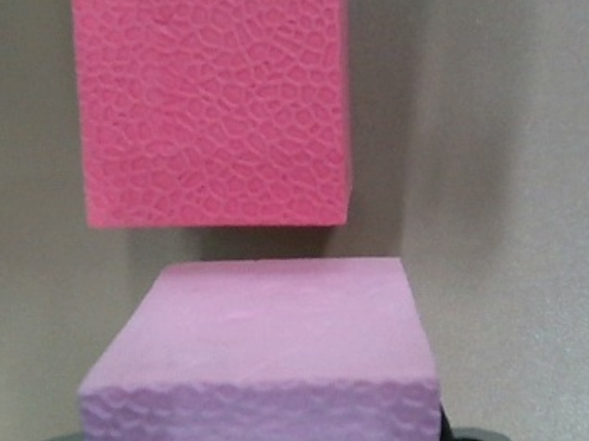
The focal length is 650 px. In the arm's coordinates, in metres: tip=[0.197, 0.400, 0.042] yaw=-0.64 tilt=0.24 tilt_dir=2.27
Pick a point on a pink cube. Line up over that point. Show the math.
Pink cube: pixel (260, 421)
Where the gripper would land: (283, 391)
Offset right in the image ~ 0.013 m (as if seen from straight overhead; perspective puts the point's pixel left of the landing spot)
Offset up in the image ~ 0.020 m (as if seen from straight overhead; perspective puts the point's pixel below the landing spot)
Image right, in the arm's axes = (cos(yaw), sin(yaw)) = (cos(-0.64), sin(-0.64)) = (0.802, -0.597)
Image up, in the arm's axes = (-sin(yaw), cos(yaw)) = (0.597, 0.802)
Move = offset right * image right + offset up * image up = 0.013 * (0.802, -0.597) + 0.020 * (0.597, 0.802) = (0.022, 0.008) m
Goal = tip + move = (0.197, 0.400) + (0.022, 0.008) = (0.219, 0.408) m
Distance to move = sqrt(0.022**2 + 0.008**2) = 0.023 m
Lined up before moving (within 0.02 m)? 0.023 >= 0.02, so no
